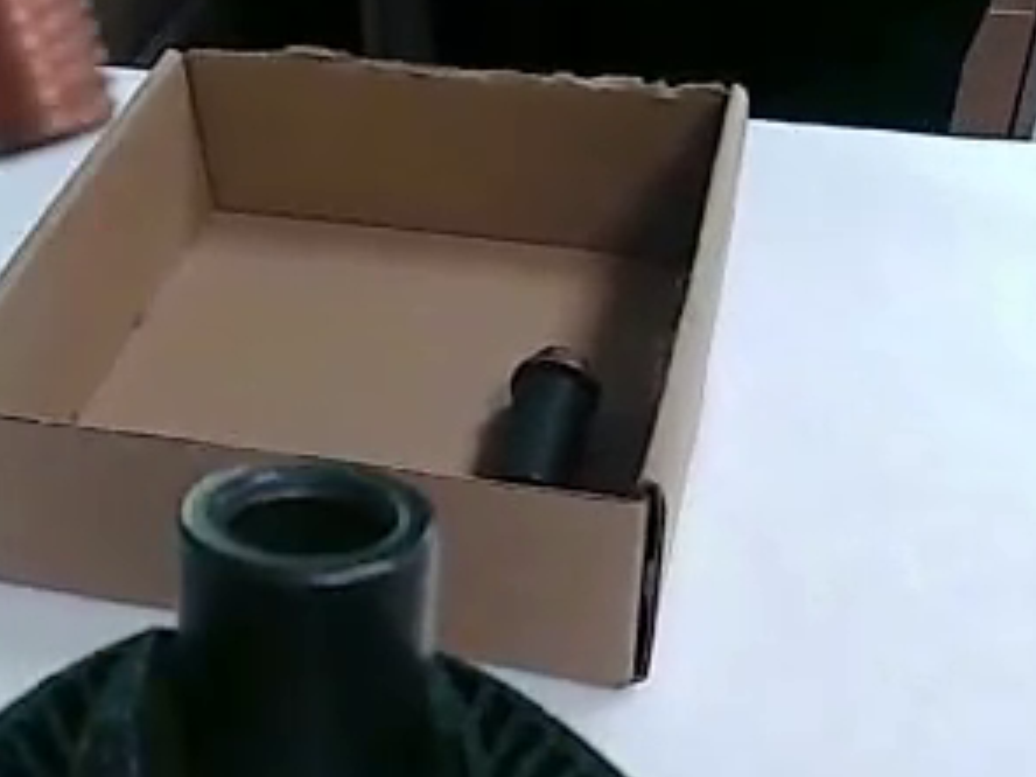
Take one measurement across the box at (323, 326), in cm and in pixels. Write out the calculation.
True size ~ 15.5 cm
Opposite edges: (0, 270), (700, 393)
Apparent size = sqrt((700 - 0)**2 + (393 - 270)**2) = 711 px
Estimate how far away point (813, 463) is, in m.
0.361
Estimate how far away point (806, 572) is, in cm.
33.6
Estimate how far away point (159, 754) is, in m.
0.128
